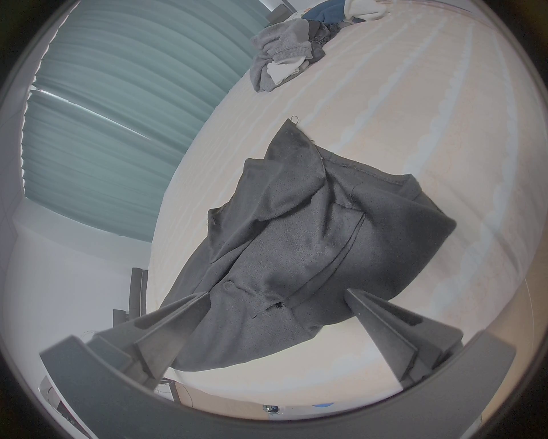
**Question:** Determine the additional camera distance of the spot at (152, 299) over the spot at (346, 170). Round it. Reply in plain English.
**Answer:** Compared with the spot at (346, 170), the spot at (152, 299) is farther from the lens by 41 centimeters.

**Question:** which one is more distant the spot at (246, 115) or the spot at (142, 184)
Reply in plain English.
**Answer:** Of the spot at (246, 115) and the spot at (142, 184), the one sitting further away is the spot at (142, 184).

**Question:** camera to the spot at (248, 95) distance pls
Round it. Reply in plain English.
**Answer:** The spot at (248, 95) appears at a camera distance of 43 centimeters.

